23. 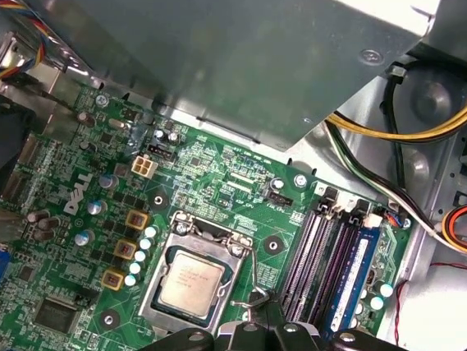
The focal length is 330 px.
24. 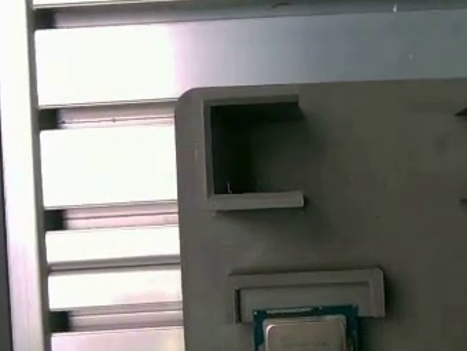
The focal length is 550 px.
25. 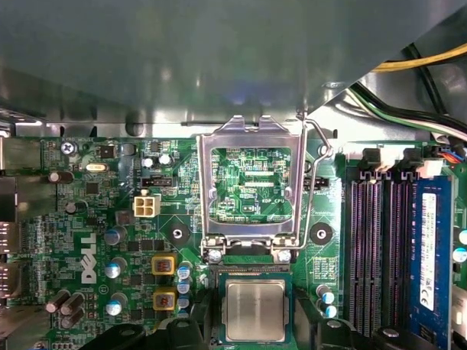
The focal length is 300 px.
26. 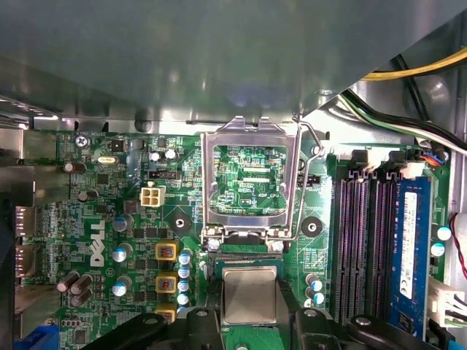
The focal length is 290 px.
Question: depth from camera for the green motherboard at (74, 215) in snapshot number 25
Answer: 158 mm

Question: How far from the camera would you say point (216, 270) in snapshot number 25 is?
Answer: 156 mm

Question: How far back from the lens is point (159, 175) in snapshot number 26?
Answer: 162 mm

